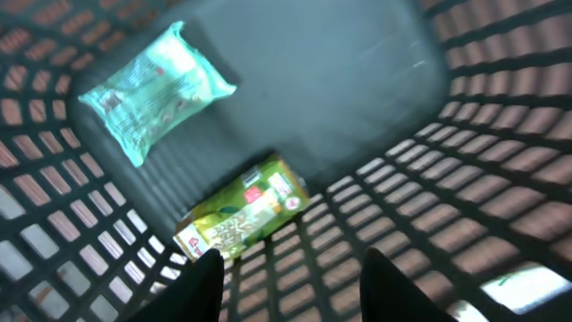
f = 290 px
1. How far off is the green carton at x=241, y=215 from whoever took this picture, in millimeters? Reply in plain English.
The depth of the green carton at x=241, y=215 is 279mm.
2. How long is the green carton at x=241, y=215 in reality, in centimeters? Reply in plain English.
The physical length of the green carton at x=241, y=215 comes to roughly 13.2cm.
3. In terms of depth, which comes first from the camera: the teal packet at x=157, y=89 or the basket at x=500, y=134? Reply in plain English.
Between the teal packet at x=157, y=89 and the basket at x=500, y=134, the lens is nearest to the basket.
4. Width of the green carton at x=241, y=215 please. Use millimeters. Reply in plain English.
The width across the green carton at x=241, y=215 works out to 65mm.
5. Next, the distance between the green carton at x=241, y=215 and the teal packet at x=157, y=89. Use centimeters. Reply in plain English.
As the crow flies, the green carton at x=241, y=215 to the teal packet at x=157, y=89 is 14.0cm.
